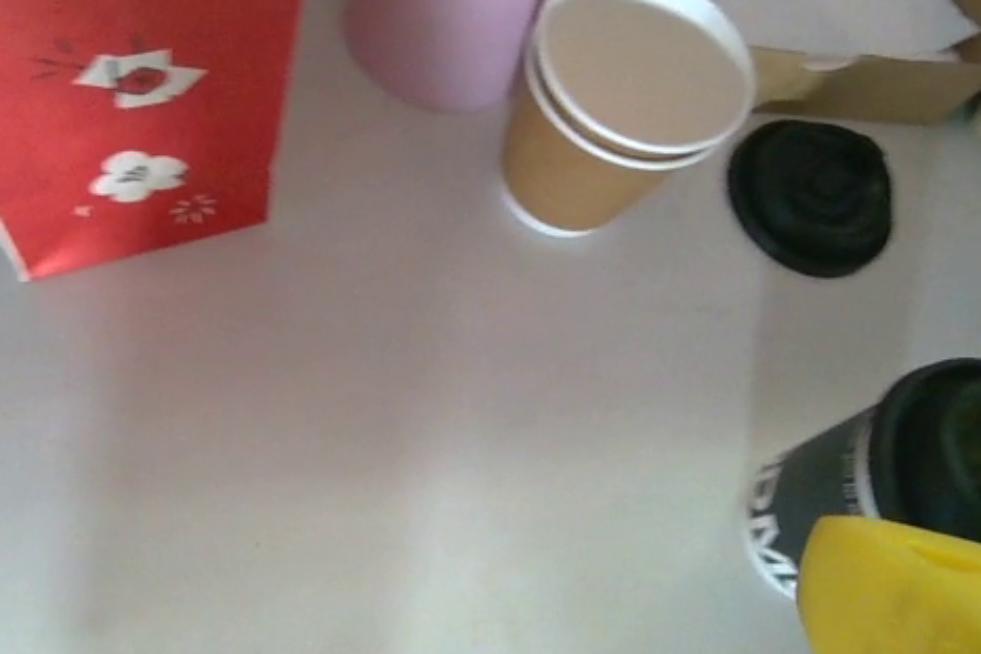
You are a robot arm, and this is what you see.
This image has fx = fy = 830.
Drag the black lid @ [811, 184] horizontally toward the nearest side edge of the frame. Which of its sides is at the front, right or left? right
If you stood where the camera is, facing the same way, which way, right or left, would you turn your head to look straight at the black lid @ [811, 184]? right
